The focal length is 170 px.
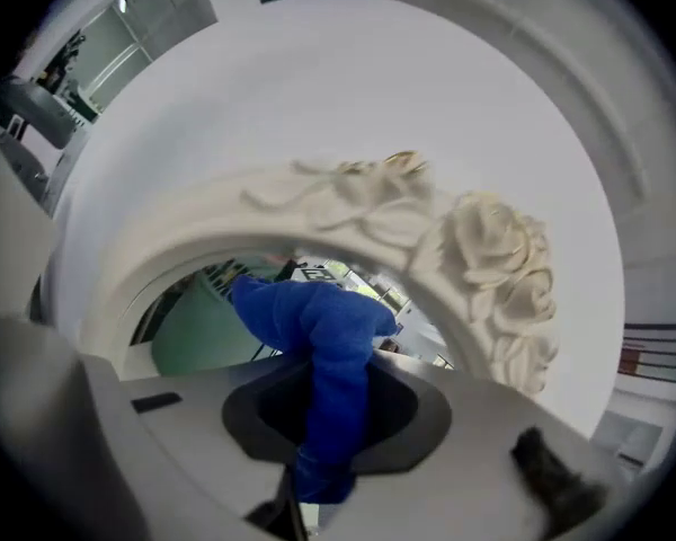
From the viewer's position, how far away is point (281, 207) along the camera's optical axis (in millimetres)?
88

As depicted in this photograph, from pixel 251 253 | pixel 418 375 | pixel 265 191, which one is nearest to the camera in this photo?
pixel 418 375

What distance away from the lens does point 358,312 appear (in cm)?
8.8

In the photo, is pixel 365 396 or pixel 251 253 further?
pixel 251 253

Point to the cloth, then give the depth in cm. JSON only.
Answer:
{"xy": [328, 354], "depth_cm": 8.1}

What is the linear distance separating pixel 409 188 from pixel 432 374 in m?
0.09

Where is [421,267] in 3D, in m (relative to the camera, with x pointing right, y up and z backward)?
(0.043, 0.001, -0.082)

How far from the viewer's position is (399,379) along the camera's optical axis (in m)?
0.06

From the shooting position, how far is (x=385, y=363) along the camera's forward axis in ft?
0.26

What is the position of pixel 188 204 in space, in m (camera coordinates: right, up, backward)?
(-0.106, 0.046, -0.092)

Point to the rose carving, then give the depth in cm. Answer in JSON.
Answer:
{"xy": [497, 264], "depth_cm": 7.1}

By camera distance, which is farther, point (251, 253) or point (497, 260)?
point (251, 253)

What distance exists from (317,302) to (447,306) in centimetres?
7.1

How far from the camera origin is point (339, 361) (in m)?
0.08

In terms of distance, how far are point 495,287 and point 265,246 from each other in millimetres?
137

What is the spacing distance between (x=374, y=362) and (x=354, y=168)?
10.2 cm

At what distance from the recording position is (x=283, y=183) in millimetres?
87

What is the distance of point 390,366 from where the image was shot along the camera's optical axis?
2.93 inches

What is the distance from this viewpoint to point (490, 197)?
7.2 centimetres
